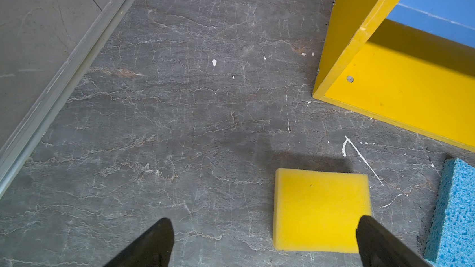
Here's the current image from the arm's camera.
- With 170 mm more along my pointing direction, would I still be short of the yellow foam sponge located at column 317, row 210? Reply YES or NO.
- NO.
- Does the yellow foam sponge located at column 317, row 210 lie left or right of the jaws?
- Right.
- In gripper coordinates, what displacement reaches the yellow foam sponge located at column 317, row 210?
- 54 mm right, 71 mm down, 71 mm forward.
